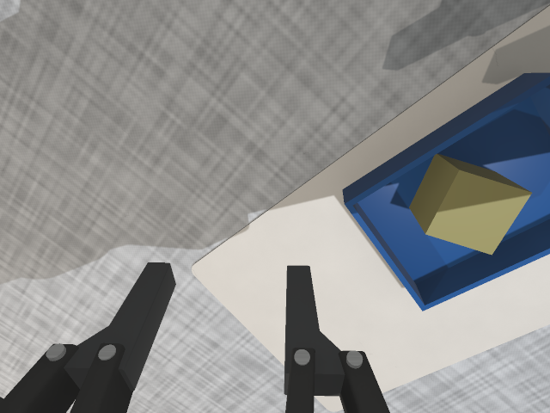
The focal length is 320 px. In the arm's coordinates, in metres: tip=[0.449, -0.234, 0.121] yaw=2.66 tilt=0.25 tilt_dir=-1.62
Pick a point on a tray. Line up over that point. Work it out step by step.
Tray: pixel (510, 150)
Where the gripper would land: (274, 184)
Error right in the picture ≈ 0.153 m
Error up in the picture ≈ 0.034 m
Picture right, in the arm's axes = (cos(yaw), sin(yaw)) = (cos(2.66), sin(2.66)) = (-0.886, 0.463)
Picture up, in the arm's axes = (-sin(yaw), cos(yaw)) = (-0.463, -0.886)
Move = error right × picture right + error up × picture up = 0.153 × (-0.886, 0.463) + 0.034 × (-0.463, -0.886) = (-0.151, 0.041) m
Target = tip + move = (0.449, -0.234) + (-0.151, 0.041) = (0.298, -0.193) m
Length of the move = √((-0.151)² + 0.041²) = 0.156 m
Lined up before the move (within 0.02 m)? 0.156 ≥ 0.02, so no
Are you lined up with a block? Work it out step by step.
Block: pixel (467, 204)
Where the gripper would land: (274, 184)
Error right in the picture ≈ 0.116 m
Error up in the picture ≈ 0.011 m, ignoring height (the point only appears below the landing spot because of the viewpoint)
Picture right, in the arm's axes = (cos(yaw), sin(yaw)) = (cos(2.66), sin(2.66)) = (-0.886, 0.463)
Picture up, in the arm's axes = (-sin(yaw), cos(yaw)) = (-0.463, -0.886)
Move = error right × picture right + error up × picture up = 0.116 × (-0.886, 0.463) + 0.011 × (-0.463, -0.886) = (-0.108, 0.044) m
Target = tip + move = (0.449, -0.234) + (-0.108, 0.044) = (0.341, -0.190) m
Length of the move = √((-0.108)² + 0.044²) = 0.117 m
Lined up (within 0.02 m)? 0.117 ≥ 0.02, so no
